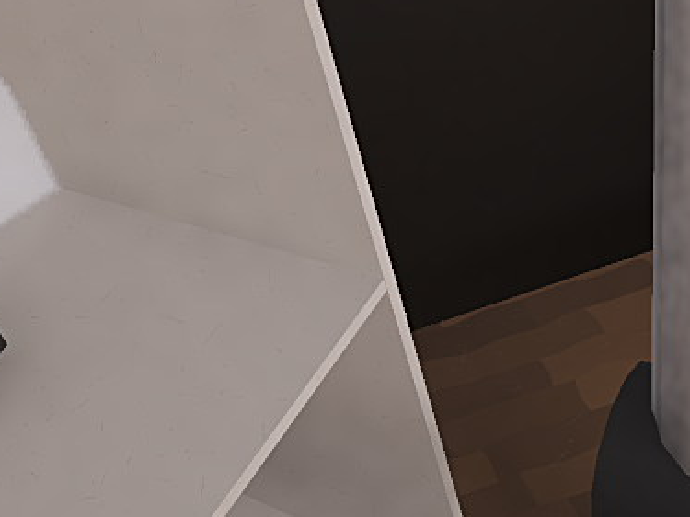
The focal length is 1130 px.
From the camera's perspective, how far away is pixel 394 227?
0.909 m

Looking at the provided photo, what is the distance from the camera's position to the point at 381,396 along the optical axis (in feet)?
1.817

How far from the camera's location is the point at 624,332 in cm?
78.2

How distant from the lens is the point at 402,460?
1.932ft

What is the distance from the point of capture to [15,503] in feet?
1.437
